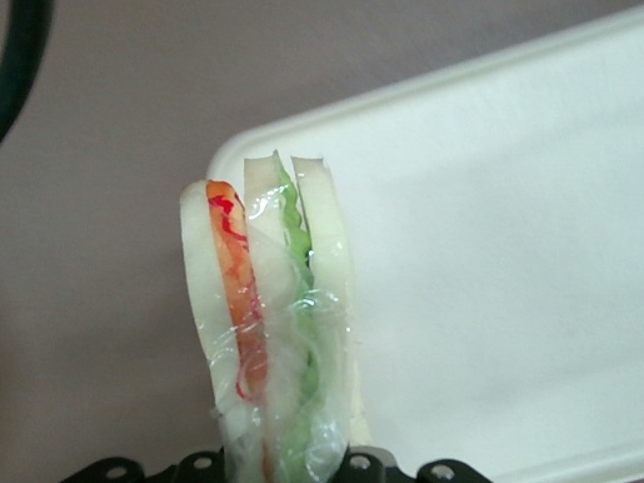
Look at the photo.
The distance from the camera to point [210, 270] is 14 cm.
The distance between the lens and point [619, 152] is 28 cm.
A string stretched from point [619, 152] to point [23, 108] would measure 35 cm.
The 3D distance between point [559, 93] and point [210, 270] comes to 23 cm.
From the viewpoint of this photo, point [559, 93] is 27 cm away.
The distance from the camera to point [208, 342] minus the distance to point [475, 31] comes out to -14 cm.
